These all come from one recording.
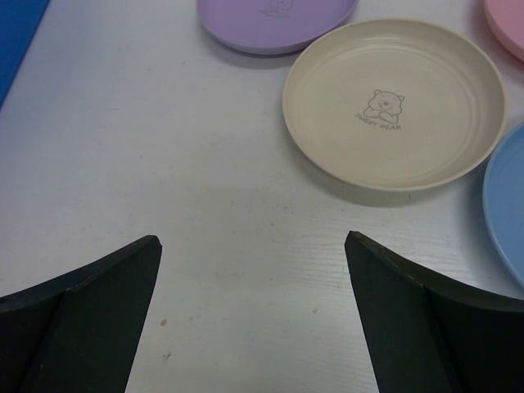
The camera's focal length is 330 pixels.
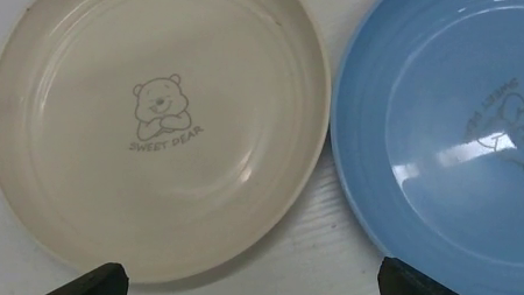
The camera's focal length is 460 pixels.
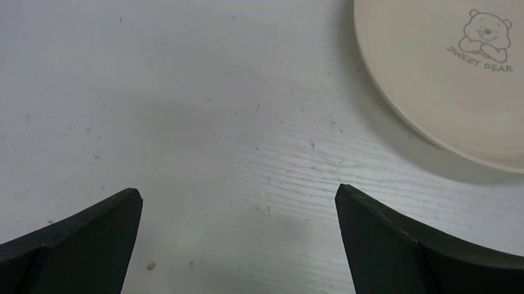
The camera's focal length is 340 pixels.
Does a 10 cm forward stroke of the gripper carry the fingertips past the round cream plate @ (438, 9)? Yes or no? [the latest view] No
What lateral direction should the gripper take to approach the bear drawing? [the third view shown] Right
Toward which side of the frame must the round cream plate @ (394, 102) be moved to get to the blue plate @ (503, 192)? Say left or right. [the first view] Right
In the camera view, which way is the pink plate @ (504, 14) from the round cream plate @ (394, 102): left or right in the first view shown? Right
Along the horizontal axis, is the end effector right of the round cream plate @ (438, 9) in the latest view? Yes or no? No
